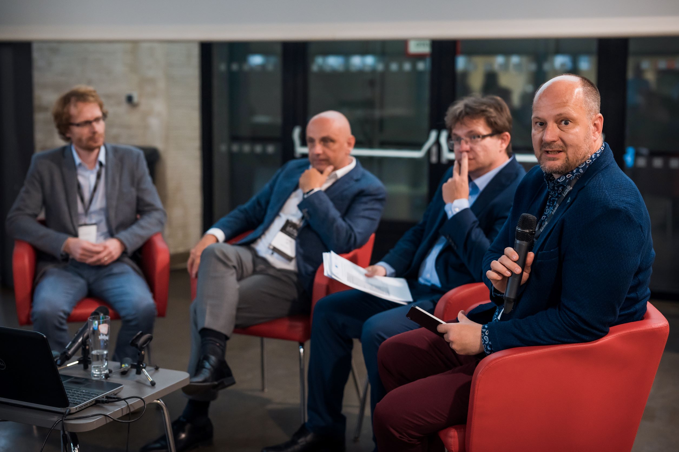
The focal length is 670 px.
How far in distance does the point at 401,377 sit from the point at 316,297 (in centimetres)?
62

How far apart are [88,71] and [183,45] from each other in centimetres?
75

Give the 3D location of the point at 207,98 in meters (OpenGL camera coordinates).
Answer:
(-1.09, 1.05, -5.53)

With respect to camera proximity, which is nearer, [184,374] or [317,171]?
[184,374]

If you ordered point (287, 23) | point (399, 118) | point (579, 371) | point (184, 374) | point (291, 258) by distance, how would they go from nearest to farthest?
point (579, 371), point (184, 374), point (291, 258), point (287, 23), point (399, 118)

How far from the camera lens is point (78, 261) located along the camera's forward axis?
118 inches

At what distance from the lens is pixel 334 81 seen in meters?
5.26

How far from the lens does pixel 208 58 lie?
18.1ft

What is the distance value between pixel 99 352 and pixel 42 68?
12.1 feet

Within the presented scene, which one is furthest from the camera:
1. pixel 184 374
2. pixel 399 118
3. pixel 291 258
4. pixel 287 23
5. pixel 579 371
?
pixel 399 118

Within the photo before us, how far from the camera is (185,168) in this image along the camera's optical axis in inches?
217

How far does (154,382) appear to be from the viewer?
6.65 ft

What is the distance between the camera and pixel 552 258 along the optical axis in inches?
66.4

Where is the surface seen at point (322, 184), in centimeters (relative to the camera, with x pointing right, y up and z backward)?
(-8, 18, -293)

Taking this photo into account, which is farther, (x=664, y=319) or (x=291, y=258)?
(x=291, y=258)

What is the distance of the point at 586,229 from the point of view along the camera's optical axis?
161cm

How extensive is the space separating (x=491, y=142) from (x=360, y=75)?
291cm

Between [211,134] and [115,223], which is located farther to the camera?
[211,134]

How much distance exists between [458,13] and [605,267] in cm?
255

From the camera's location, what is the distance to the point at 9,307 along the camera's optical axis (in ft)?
14.7

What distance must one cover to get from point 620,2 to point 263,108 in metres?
2.90

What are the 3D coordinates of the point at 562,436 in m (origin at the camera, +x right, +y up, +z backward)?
(0.57, -0.53, -1.70)

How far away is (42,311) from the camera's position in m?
2.72
